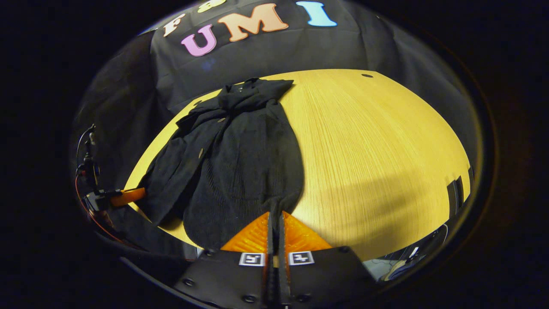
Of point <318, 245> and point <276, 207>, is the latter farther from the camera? Yes
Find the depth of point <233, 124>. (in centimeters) 28.4 cm
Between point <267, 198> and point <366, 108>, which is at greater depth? Point <366, 108>
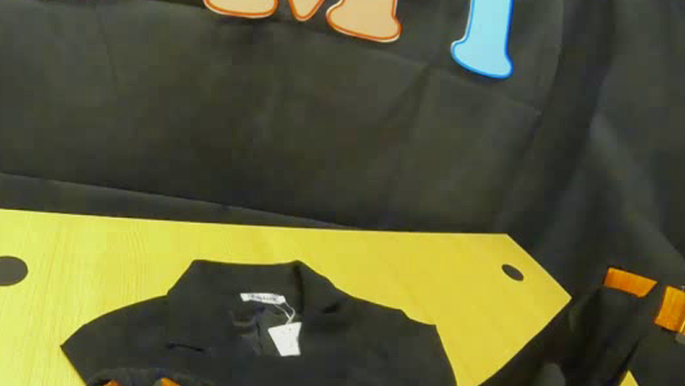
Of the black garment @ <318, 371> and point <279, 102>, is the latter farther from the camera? Yes
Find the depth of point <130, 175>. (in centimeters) 60.4 cm
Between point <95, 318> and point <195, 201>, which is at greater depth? Point <195, 201>
